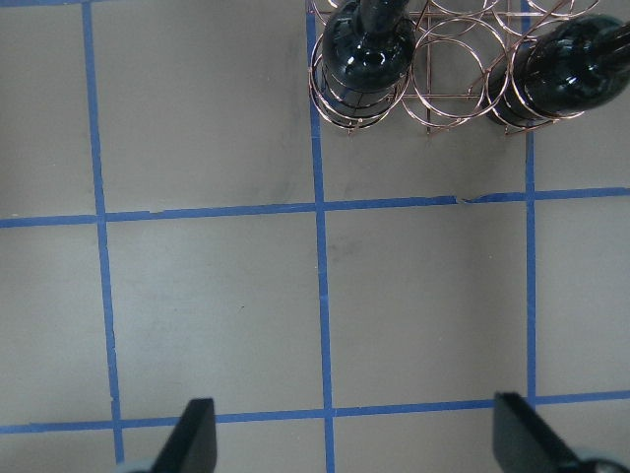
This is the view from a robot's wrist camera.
How far are the tips of the gripper jaws from the bottle near (574, 69)? Use millimetres. Leave out the unit.
Answer:
311
